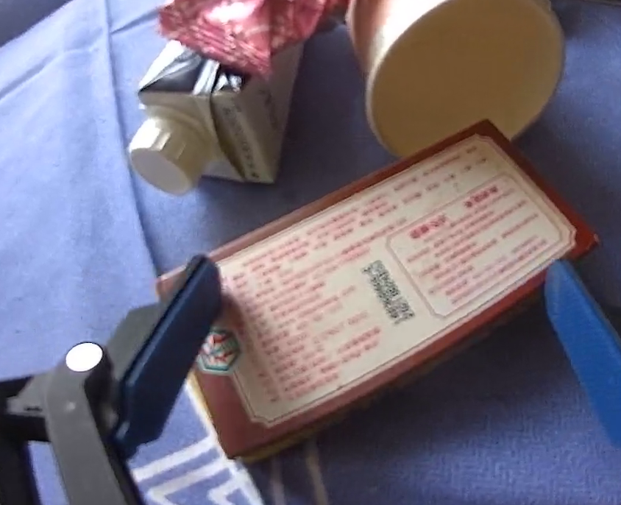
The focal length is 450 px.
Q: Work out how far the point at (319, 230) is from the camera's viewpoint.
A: About 13.0 cm from the camera.
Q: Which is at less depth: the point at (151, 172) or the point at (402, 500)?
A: The point at (402, 500), by the look of it.
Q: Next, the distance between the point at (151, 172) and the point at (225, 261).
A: I get 5.0 cm.
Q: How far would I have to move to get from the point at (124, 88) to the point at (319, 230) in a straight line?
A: Around 16.1 cm.
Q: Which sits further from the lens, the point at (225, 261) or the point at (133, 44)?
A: The more distant is the point at (133, 44).
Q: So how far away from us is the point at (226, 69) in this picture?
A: 13.6 cm from the camera.
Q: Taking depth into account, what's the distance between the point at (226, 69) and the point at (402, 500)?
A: ~14.1 cm
